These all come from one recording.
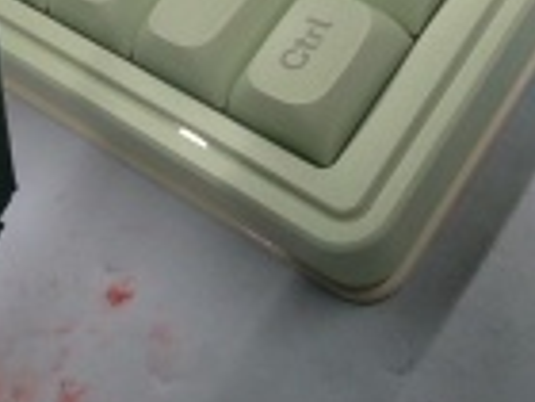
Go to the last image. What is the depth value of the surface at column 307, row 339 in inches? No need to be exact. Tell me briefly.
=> That's 5in.
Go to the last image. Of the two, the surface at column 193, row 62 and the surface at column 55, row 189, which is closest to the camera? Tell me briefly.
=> The surface at column 193, row 62 is nearer the lens.
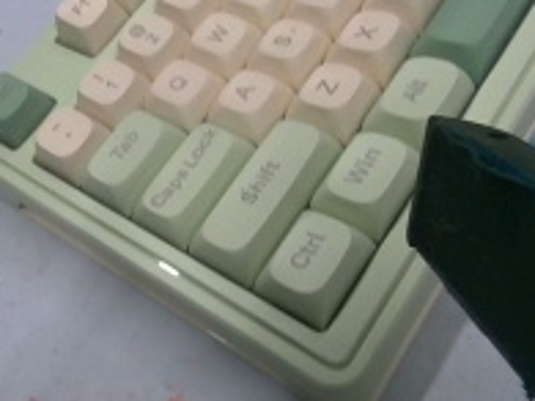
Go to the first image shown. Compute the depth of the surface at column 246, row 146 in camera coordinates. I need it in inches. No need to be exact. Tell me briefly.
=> It's roughly 5in from the lens.
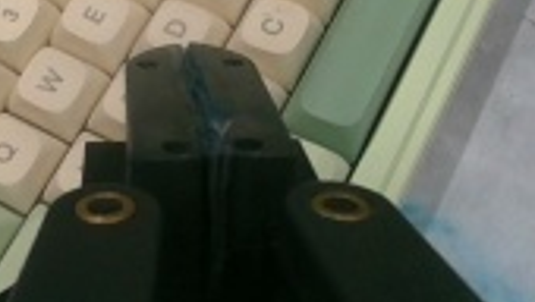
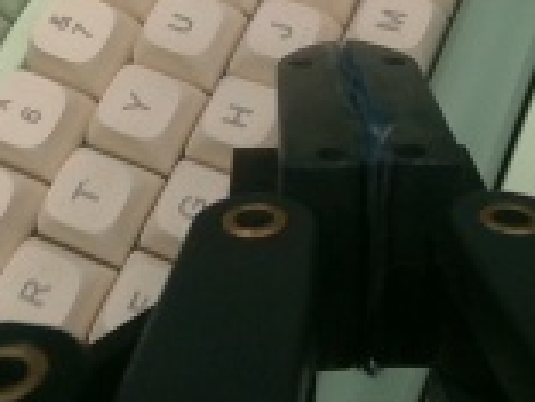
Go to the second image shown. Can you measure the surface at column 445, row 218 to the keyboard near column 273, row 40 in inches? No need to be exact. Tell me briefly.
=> They're about 3in apart.
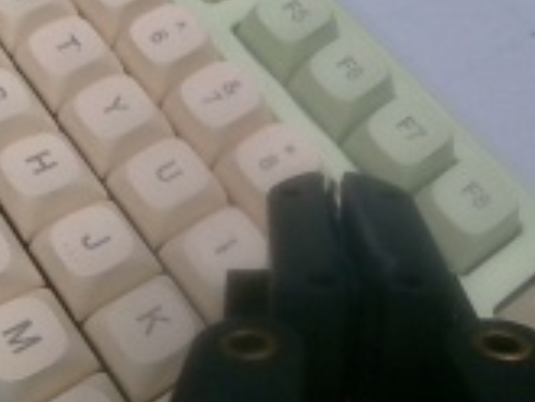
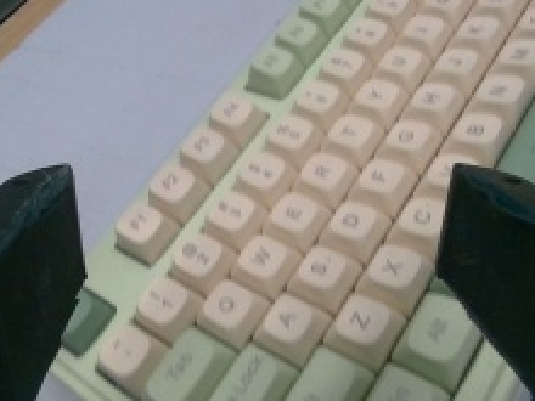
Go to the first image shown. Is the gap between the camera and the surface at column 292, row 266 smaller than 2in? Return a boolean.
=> False
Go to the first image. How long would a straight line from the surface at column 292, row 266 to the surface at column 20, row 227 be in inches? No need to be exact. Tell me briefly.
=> It's about 2in.
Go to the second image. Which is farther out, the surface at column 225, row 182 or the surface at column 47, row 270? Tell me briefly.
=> I'd go with the surface at column 47, row 270.
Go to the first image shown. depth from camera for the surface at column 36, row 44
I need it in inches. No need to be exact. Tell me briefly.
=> Depth: 5in.
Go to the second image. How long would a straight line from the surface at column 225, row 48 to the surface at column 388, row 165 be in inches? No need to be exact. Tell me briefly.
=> 2in or so.
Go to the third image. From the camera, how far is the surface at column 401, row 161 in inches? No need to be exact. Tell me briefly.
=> I'd say 6in.
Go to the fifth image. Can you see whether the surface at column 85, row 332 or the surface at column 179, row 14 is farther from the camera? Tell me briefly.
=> The surface at column 179, row 14 is further away.
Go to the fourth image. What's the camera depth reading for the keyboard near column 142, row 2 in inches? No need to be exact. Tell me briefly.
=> About 6in.
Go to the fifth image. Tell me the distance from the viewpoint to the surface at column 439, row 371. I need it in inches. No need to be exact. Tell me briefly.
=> About 3in from the camera.
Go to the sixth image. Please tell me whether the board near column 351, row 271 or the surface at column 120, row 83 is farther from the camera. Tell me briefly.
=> I think the surface at column 120, row 83.
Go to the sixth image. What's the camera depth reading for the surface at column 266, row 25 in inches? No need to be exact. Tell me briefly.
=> Somewhere near 12in.
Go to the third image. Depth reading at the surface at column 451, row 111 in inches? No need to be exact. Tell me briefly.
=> Approximately 7in.
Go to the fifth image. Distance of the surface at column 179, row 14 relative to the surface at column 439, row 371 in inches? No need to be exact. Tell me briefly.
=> The distance is about 4in.
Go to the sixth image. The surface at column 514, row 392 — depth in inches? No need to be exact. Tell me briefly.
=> Its depth is about 5in.
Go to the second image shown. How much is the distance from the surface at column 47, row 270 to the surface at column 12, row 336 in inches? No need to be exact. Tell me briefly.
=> About 1in.
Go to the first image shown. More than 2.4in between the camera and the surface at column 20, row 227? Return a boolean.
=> True
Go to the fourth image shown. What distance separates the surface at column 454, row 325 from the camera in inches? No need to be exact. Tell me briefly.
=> Its depth is about 3in.
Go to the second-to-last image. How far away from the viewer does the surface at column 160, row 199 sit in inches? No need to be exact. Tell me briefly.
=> It's roughly 5in from the lens.
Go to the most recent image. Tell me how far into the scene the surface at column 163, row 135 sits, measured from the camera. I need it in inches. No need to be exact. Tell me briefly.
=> 11in, roughly.
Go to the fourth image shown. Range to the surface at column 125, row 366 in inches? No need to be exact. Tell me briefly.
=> Somewhere near 3in.
